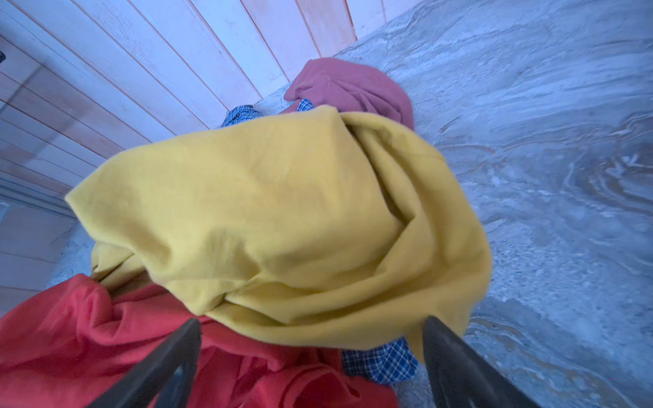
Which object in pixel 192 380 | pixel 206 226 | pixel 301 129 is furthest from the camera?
pixel 301 129

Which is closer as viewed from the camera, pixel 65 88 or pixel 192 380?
pixel 192 380

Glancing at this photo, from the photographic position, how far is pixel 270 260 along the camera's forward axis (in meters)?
0.115

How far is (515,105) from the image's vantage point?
0.694 ft

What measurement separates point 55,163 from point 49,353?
2.112 ft

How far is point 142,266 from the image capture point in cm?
18.9

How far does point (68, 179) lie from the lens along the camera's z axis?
60.7cm

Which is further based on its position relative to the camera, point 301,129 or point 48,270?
point 48,270

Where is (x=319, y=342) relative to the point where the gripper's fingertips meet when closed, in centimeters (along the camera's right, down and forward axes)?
(0.5, 1.3, 1.5)

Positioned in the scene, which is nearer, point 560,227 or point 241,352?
point 241,352

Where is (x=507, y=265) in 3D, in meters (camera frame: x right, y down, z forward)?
(0.146, 0.045, 0.168)

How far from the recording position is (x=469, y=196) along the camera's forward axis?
0.652ft

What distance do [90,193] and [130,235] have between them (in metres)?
0.030

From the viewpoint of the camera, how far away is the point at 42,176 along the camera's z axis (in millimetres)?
596

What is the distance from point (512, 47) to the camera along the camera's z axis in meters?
0.236

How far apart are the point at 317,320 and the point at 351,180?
0.069m

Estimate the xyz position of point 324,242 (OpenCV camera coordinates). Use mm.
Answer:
(7, 20, 115)

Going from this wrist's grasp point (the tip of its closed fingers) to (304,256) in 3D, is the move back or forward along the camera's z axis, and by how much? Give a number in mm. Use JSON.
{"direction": "forward", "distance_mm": 22}

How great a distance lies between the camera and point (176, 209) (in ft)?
0.383

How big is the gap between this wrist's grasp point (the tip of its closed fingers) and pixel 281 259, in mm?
34

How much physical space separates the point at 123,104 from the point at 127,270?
0.411 m

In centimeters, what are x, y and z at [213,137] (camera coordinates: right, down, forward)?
(-5.5, -3.3, 12.9)

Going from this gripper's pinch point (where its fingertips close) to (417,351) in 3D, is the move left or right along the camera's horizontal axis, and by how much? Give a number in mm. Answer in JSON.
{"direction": "right", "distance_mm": 49}

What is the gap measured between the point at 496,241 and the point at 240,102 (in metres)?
0.459

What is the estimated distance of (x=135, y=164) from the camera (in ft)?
0.406

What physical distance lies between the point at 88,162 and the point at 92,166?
0.045ft

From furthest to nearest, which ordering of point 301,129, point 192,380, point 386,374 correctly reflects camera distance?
point 386,374 → point 301,129 → point 192,380
